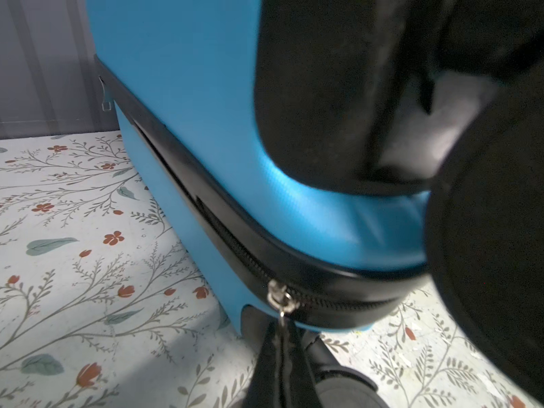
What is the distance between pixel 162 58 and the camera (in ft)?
0.35

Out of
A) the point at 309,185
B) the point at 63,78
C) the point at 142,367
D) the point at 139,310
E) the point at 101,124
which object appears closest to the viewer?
the point at 309,185

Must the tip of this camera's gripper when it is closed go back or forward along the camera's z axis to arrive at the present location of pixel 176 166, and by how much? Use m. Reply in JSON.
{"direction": "forward", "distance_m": 0.028}

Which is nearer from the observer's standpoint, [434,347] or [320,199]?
[320,199]

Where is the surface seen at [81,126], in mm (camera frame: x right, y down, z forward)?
(-316, -120, 393)

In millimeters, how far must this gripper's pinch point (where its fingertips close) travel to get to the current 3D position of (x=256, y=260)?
31

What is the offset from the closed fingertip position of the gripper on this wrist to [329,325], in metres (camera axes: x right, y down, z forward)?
(0.020, -0.006, -0.004)

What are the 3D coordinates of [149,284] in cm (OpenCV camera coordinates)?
(-9.9, 6.1, 19.0)

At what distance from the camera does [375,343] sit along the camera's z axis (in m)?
0.18

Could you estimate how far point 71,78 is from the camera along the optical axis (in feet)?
1.17

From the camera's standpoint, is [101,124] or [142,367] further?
[101,124]

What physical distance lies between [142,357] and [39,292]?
0.09 meters

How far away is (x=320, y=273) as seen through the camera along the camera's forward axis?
75mm

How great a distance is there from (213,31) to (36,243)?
0.24 meters

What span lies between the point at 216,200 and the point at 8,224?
23.6 cm

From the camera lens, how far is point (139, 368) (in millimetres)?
145

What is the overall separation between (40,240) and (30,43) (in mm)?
280

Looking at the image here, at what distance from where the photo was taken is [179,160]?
117 mm

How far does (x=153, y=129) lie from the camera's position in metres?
0.14

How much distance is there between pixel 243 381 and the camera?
0.488 feet

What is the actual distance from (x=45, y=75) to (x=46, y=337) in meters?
0.36

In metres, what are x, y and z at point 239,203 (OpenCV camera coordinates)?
(-0.012, 0.000, 0.090)

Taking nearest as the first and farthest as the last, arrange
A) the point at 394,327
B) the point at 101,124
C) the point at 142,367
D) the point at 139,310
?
the point at 142,367 → the point at 139,310 → the point at 394,327 → the point at 101,124

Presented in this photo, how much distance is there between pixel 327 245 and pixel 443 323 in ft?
0.73

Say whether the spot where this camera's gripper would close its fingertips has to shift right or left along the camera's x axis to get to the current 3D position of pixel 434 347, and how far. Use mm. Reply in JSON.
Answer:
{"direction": "right", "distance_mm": 136}

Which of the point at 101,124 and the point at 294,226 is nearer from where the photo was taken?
the point at 294,226

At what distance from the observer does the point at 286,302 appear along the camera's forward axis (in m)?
0.09
